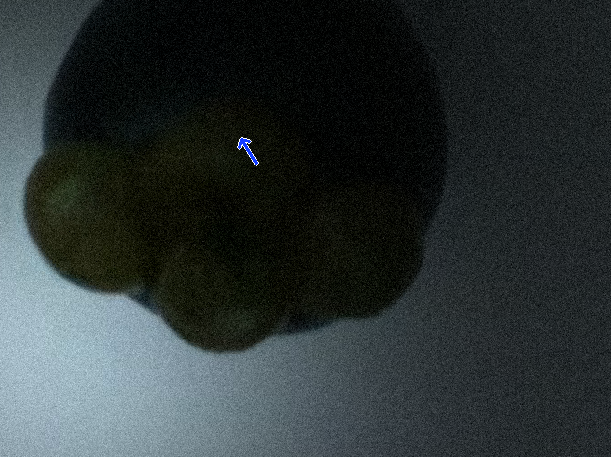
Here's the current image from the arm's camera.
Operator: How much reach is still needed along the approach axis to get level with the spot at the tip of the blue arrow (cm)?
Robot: approximately 3.8 centimetres
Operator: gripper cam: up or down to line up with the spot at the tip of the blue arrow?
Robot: up
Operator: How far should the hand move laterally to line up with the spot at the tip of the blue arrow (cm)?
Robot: right: 0.5 centimetres
